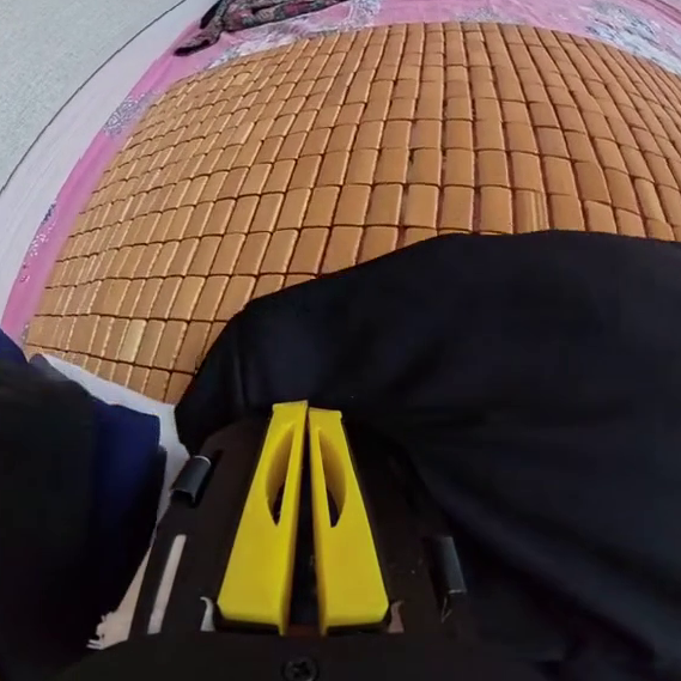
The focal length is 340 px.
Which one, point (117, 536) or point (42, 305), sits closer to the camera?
point (117, 536)

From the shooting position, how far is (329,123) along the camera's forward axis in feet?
0.928

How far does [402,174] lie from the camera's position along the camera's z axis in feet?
0.769

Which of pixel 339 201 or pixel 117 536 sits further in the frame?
pixel 339 201

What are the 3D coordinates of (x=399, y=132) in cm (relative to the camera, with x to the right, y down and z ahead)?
(5.0, -17.4, 25.5)

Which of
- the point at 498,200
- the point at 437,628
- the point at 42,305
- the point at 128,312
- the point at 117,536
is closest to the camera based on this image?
the point at 437,628

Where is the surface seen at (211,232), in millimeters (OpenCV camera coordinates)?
(-105, -93, 264)

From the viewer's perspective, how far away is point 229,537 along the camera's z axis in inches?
2.54

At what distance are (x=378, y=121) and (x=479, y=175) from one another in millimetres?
109

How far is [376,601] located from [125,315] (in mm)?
295

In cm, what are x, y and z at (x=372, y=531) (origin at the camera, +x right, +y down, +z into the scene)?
(0.8, 4.4, 7.0)

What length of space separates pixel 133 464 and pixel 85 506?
0.078 feet

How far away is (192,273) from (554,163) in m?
0.287

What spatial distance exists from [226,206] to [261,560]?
0.914ft

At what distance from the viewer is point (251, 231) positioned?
0.251m

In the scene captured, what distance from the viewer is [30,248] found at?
409 mm

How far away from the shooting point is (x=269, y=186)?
26.7cm

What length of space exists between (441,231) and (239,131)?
0.256 metres

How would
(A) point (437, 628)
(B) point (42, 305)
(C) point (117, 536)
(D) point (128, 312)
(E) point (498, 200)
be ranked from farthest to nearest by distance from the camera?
(B) point (42, 305) > (D) point (128, 312) > (E) point (498, 200) > (C) point (117, 536) > (A) point (437, 628)

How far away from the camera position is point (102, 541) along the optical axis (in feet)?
0.258

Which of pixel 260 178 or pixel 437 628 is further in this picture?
pixel 260 178

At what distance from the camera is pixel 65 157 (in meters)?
0.437

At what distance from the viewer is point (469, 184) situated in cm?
21.6
